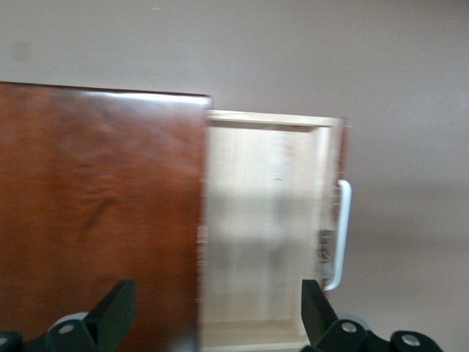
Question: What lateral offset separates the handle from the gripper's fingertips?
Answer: 15.6 centimeters to the right

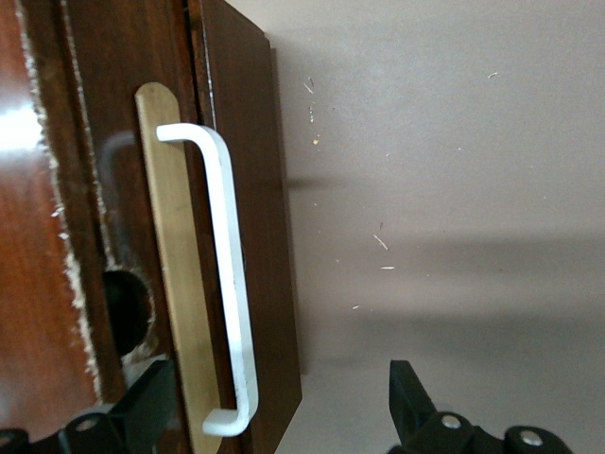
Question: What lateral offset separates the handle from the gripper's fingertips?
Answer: 3.4 centimeters to the left

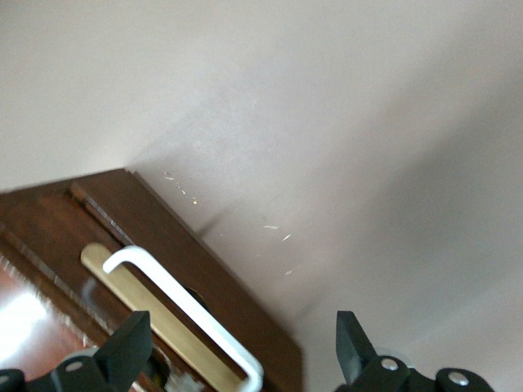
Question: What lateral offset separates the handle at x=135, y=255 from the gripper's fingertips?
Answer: 9.2 centimeters to the left

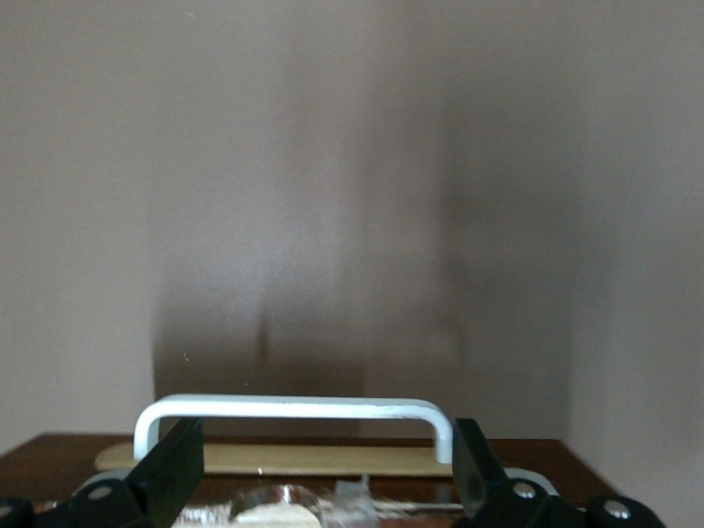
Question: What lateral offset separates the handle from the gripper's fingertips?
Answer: 5.5 centimeters to the left

